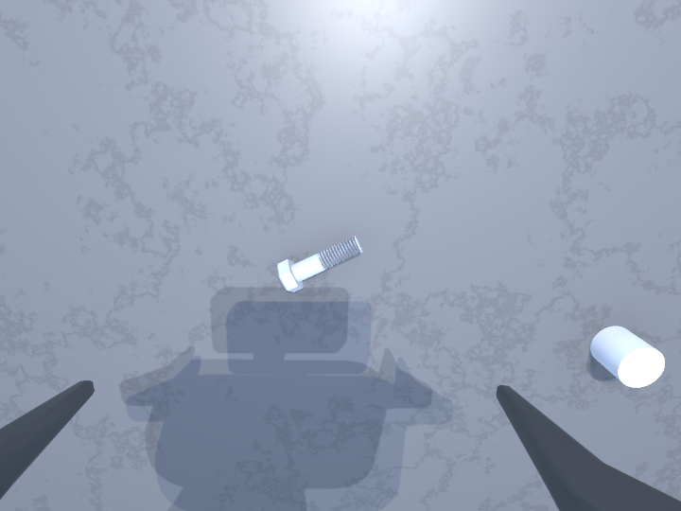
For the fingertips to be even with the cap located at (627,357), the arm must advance 9.8 centimetres.
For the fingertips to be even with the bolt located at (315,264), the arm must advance 10.9 centimetres.
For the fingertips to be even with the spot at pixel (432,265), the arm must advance 12.2 centimetres.
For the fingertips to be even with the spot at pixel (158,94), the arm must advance 12.1 centimetres.
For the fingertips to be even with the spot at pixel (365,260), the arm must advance 12.1 centimetres.
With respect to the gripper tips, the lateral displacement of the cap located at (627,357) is 16.2 centimetres to the right.
